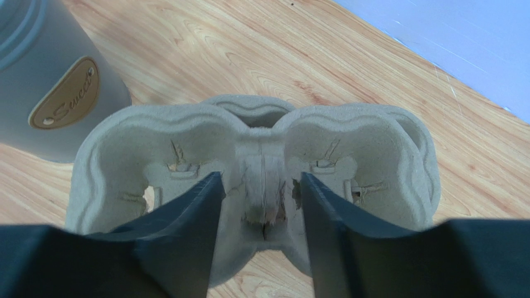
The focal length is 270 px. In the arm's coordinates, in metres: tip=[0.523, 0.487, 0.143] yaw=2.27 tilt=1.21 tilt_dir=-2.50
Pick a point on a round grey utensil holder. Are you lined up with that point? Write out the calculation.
Round grey utensil holder: at (25, 75)
Going straight down, the gripper lands at: (260, 178)
Error right in the picture ≈ -0.126 m
Error up in the picture ≈ 0.050 m
Picture right, in the arm's axes = (cos(yaw), sin(yaw)) = (cos(2.27), sin(2.27)) = (-0.644, 0.765)
Picture up, in the arm's axes = (-sin(yaw), cos(yaw)) = (-0.765, -0.644)
Move = error right × picture right + error up × picture up = -0.126 × (-0.644, 0.765) + 0.050 × (-0.765, -0.644) = (0.043, -0.129) m
New position = tip + move = (0.523, 0.487) + (0.043, -0.129) = (0.566, 0.358) m
Distance to move = √(0.043² + (-0.129)²) = 0.136 m
Lined up (within 0.02 m)? 0.136 ≥ 0.02, so no
